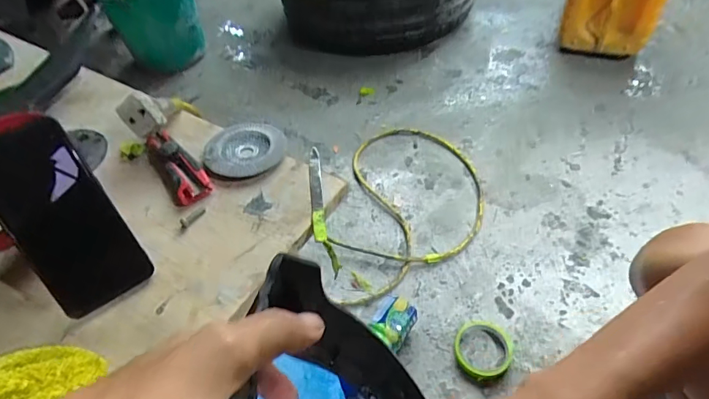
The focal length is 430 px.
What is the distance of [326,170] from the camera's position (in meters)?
1.024

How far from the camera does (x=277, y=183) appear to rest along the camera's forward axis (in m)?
0.482

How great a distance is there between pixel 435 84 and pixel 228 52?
26.34 inches

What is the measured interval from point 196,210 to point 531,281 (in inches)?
23.92

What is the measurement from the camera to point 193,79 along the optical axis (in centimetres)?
132.6

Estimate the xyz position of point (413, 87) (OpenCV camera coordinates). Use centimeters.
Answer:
(16.2, -30.7, 119.3)

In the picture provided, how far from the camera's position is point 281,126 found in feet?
3.838

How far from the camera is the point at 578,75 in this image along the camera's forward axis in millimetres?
1156

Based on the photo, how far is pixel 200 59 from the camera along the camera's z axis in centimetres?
135.0

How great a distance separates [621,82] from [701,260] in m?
0.963

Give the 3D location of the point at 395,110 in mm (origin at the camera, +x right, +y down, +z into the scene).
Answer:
(107, -234, 1140)

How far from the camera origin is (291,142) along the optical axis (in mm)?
1079

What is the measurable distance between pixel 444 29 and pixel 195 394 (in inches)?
53.10

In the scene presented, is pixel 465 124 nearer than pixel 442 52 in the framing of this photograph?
Yes

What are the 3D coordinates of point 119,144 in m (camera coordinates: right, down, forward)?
(-0.278, -0.065, 0.515)

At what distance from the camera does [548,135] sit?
1.018m

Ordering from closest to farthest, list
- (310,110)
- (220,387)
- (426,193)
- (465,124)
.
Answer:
(220,387)
(426,193)
(465,124)
(310,110)

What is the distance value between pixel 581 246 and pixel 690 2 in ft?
3.289

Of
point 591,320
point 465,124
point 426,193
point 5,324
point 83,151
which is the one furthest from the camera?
point 465,124

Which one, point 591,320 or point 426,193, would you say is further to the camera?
point 426,193

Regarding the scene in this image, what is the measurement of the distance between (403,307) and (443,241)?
19.5 centimetres

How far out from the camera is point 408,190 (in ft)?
3.108

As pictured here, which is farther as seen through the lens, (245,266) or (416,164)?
(416,164)
